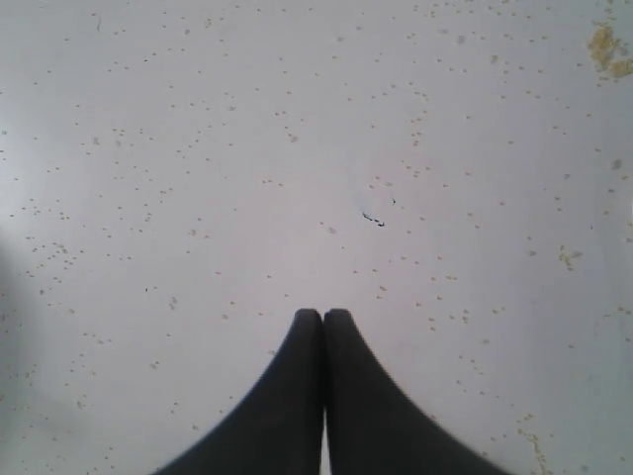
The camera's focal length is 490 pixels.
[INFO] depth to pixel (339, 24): 31.5 cm.
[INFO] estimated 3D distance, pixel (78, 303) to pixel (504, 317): 29.0 cm.
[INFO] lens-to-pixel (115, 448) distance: 33.7 cm.
